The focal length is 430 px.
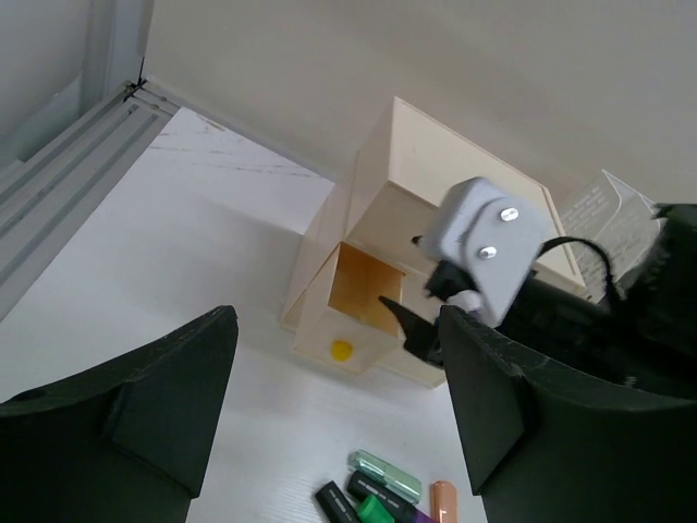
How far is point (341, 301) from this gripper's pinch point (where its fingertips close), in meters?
0.308

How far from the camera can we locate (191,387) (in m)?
0.109

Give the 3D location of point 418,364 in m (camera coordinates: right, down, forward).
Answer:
(0.084, 0.120, 0.530)

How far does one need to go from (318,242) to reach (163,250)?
17.8 cm

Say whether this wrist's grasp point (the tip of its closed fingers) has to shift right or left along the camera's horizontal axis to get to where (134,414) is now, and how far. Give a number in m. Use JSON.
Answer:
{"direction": "left", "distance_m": 0.036}

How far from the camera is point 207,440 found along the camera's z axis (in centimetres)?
12.2

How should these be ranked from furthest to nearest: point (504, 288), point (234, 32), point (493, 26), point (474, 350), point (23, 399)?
point (234, 32), point (493, 26), point (504, 288), point (474, 350), point (23, 399)

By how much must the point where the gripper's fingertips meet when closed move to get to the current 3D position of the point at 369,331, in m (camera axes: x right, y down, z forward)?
(0.021, 0.037, 0.208)

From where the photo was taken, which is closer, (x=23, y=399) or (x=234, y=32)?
(x=23, y=399)

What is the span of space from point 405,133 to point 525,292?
23.6 cm

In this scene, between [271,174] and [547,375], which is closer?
[547,375]

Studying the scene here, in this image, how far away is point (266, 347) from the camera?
1.564 ft

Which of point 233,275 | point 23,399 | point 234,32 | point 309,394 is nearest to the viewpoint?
point 23,399

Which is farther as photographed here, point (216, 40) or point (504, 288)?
point (216, 40)

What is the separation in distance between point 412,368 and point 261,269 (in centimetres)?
22.8

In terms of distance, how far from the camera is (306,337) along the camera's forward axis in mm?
373

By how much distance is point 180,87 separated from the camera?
67.8cm

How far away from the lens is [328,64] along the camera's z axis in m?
0.630

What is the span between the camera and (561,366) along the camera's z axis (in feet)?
0.292

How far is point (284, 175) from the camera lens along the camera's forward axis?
0.683 m

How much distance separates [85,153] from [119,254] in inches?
6.77

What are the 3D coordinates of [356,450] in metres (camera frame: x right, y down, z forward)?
(0.005, 0.196, 0.455)

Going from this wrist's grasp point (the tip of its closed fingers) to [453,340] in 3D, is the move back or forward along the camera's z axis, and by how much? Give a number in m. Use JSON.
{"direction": "back", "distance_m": 0.020}

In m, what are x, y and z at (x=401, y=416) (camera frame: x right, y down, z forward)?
(0.060, 0.179, 0.511)

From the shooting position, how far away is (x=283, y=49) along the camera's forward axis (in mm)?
620

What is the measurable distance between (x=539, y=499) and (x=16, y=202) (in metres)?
0.552

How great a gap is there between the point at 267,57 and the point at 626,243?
1.961 feet
